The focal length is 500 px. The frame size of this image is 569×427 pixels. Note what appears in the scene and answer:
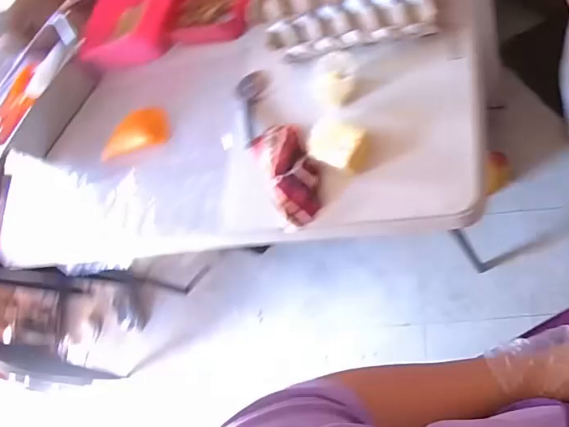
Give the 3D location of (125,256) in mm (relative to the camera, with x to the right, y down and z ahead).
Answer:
(-313, 74, 927)

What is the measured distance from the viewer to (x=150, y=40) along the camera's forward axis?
1.050 meters

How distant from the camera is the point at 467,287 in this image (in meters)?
1.249

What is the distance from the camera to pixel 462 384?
0.394 meters

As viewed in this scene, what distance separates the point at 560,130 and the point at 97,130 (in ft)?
4.124

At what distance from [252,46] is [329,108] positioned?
0.853 ft

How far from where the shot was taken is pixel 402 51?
76.5 cm

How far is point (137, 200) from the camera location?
965 millimetres

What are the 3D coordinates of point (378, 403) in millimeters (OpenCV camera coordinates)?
(74, 163, 403)

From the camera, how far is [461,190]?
0.673 meters

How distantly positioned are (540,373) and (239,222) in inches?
20.33

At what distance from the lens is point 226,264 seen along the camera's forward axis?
172.6cm

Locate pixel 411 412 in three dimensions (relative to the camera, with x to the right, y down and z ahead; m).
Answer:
(0.101, 0.170, 0.394)

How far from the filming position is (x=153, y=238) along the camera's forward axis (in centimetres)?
90.3

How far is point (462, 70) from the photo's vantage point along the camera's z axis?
70.4 centimetres
